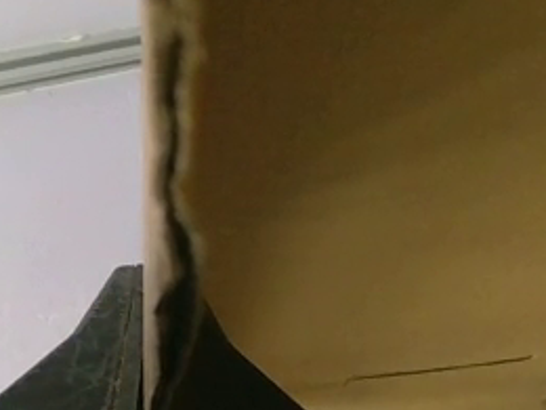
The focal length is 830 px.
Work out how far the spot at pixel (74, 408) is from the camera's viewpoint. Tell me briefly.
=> 0.083 meters, roughly.
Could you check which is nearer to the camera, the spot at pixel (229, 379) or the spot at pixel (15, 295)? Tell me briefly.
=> The spot at pixel (229, 379) is in front.
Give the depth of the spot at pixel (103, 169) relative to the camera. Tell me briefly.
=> Roughly 0.747 meters from the viewpoint.
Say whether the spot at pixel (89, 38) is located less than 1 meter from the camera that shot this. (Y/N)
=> Y
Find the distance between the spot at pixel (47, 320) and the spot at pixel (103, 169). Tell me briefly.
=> The distance is about 0.147 meters.
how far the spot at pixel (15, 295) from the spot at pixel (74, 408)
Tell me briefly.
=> Looks like 0.656 meters.
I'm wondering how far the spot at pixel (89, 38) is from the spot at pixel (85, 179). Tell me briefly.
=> 0.131 meters or so.
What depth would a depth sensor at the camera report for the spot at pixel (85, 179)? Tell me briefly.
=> Looks like 0.741 meters.
